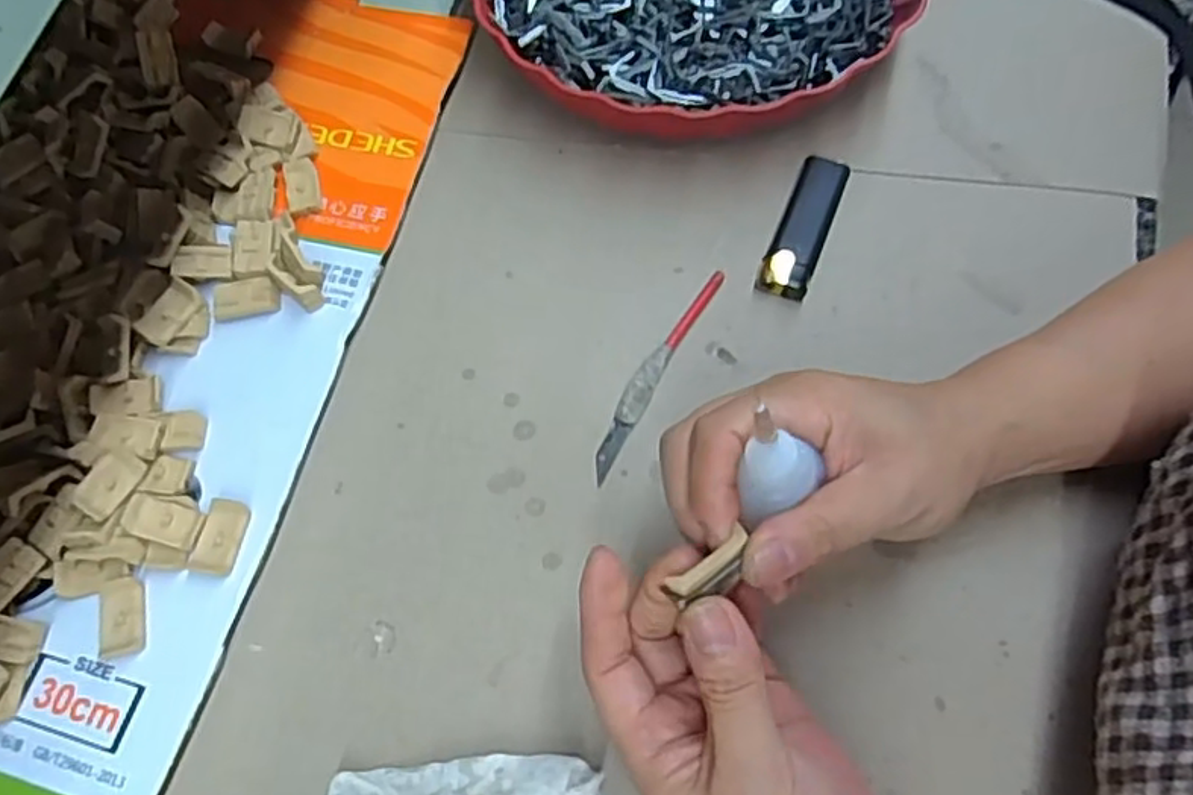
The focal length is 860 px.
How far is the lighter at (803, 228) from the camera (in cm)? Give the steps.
Edges: (829, 159), (776, 298)
Actual size parallel to the image plane ≈ 7.3 cm
Apparent size = √((829 − 776)² + (298 − 159)²) = 149 px
Depth = focal length × actual size ÷ apparent size = 860 × 7.3 ÷ 149 = 42.1 cm
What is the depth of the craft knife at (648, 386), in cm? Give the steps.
Edges: (722, 270), (595, 483)
Actual size parallel to the image plane ≈ 11.6 cm
Apparent size = √((722 − 595)² + (483 − 270)²) = 248 px
Depth = focal length × actual size ÷ apparent size = 860 × 11.6 ÷ 248 = 40.2 cm
